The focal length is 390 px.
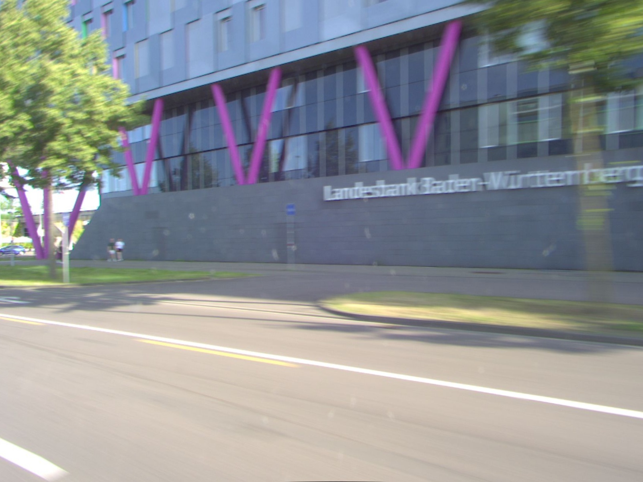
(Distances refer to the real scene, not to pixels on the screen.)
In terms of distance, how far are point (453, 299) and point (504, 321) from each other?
291cm

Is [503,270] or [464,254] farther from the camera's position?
[464,254]

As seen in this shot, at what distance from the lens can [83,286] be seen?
15589 mm

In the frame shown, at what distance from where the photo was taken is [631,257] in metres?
15.8

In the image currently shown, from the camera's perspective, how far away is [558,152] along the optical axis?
18.1 m

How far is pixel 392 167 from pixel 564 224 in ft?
28.0

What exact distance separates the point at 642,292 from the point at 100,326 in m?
14.0

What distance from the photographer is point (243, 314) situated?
29.3 ft

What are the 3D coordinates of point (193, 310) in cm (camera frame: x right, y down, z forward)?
(-312, 164, 976)

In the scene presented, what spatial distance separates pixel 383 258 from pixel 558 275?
8.45 m

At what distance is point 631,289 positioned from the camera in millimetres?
11397

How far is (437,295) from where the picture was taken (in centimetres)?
1080

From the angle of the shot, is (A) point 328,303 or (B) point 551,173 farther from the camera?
(B) point 551,173

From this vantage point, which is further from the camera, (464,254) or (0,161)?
(0,161)

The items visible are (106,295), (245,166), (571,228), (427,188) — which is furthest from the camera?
(245,166)

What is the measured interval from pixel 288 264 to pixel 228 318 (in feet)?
51.4

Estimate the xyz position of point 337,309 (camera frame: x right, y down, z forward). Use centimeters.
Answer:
(37, 149, 885)

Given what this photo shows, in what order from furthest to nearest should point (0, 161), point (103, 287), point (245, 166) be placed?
point (245, 166)
point (0, 161)
point (103, 287)

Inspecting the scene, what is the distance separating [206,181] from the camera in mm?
30098

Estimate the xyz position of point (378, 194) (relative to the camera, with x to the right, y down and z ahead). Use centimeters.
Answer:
(308, -241, 2129)

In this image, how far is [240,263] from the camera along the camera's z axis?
2573cm

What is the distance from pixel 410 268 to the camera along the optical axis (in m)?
19.1

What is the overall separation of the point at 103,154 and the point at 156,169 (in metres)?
16.0
